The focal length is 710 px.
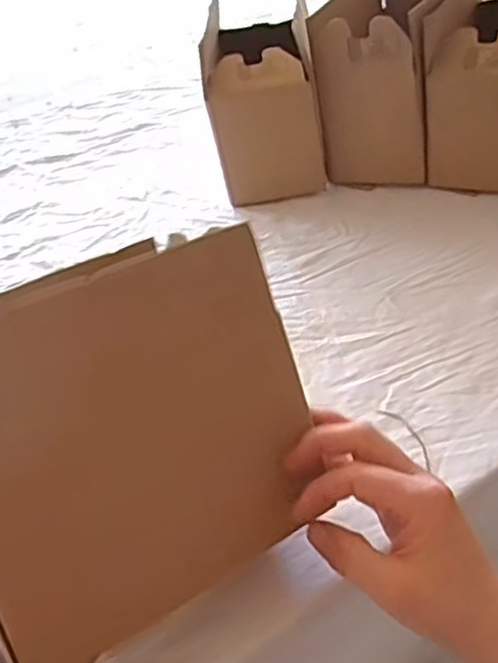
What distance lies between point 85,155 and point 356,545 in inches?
27.27

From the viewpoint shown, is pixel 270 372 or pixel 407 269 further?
pixel 407 269

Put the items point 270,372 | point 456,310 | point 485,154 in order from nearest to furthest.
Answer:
point 270,372 < point 456,310 < point 485,154

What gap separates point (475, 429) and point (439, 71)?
36.8 cm

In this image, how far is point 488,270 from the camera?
0.650 m

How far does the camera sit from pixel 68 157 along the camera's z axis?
0.922 meters

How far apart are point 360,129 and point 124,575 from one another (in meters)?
0.530

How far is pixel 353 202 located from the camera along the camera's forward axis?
0.767 metres

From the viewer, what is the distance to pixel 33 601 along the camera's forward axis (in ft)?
1.174

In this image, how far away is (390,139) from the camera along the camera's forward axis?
0.740 metres

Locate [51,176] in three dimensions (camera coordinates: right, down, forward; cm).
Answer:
(-24.6, -19.4, 88.3)

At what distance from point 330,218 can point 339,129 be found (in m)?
0.098

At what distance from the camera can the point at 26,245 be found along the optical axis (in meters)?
0.774

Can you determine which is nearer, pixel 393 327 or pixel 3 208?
pixel 393 327

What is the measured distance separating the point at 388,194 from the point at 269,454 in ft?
1.452

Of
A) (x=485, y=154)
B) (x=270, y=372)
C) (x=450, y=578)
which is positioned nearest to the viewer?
(x=450, y=578)

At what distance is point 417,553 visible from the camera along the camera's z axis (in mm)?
370

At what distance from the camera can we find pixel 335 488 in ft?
1.281

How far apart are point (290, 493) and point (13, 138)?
2.465 feet

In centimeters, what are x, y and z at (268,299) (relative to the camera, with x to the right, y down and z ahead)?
(1.1, -1.8, 39.9)

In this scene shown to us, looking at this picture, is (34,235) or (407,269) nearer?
(407,269)

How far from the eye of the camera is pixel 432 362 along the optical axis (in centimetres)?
57.7

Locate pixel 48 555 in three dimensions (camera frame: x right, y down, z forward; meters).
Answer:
(-0.099, 0.111, 0.362)
